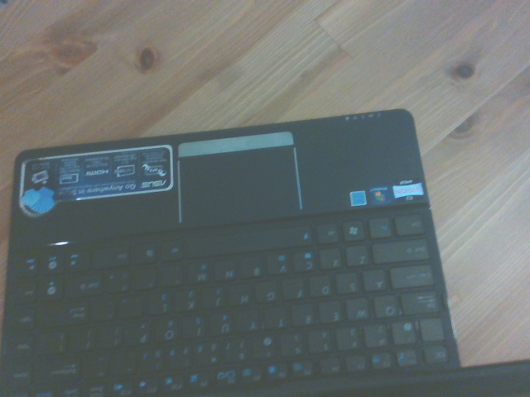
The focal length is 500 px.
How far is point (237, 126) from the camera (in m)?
0.381
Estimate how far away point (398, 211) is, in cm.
34.2
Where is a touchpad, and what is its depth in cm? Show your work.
Position in the image: (242, 178)
Edge pixels: (179, 186), (298, 172)
Span in pixels = √((298 − 179)² + (186 − 172)²) = 120 px
Physical span ≈ 8.4 cm
Distance from the camera = focal length × physical span ÷ span in pixels = 500 × 8.4 ÷ 120 = 35.0 cm
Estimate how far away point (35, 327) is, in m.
0.328
